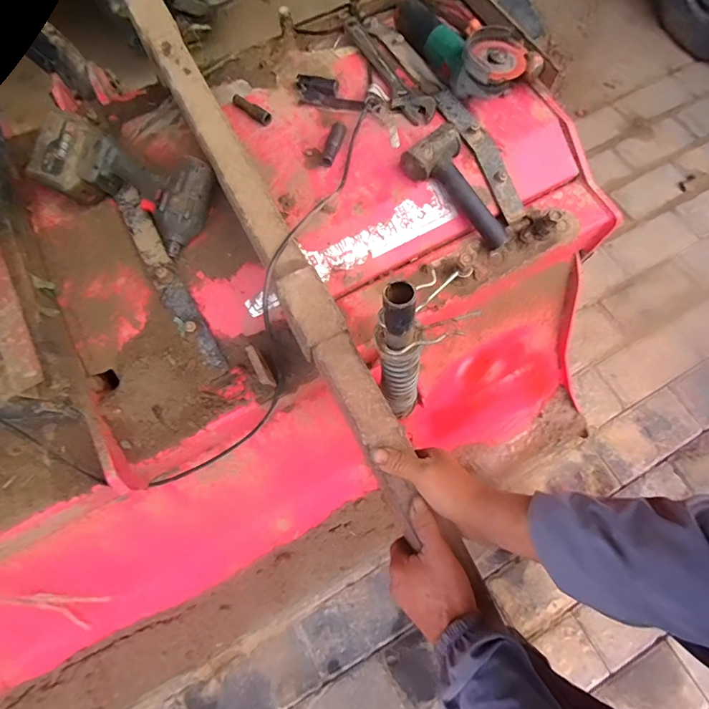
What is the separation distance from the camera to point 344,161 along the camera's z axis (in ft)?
2.314

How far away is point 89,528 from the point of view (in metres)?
0.704

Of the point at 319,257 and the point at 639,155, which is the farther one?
the point at 639,155

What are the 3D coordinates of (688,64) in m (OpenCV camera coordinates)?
(1.489, -1.291, 1.837)

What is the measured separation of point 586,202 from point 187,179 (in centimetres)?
68.7

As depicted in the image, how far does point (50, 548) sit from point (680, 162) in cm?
226.5

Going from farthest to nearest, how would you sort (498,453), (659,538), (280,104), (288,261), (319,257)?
(498,453)
(280,104)
(319,257)
(288,261)
(659,538)

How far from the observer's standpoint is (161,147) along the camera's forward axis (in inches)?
28.65

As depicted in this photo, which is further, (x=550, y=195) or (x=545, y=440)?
(x=545, y=440)

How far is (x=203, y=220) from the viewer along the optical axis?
634 mm

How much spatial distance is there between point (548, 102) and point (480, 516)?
2.470ft

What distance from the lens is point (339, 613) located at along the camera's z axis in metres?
1.026

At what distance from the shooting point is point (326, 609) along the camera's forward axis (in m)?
1.025

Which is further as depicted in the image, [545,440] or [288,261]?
[545,440]

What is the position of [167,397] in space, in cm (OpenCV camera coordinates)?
(-27.8, 6.4, 61.1)

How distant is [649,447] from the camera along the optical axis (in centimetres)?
117.7

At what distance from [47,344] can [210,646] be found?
0.762 metres

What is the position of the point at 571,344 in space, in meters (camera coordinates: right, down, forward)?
(0.664, -0.030, 1.263)

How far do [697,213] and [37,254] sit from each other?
195.1cm

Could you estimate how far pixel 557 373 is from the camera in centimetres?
110.0

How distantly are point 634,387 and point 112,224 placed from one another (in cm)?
139.2

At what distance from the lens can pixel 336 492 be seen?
95.2cm

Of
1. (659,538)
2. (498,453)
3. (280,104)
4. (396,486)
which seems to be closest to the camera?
(659,538)
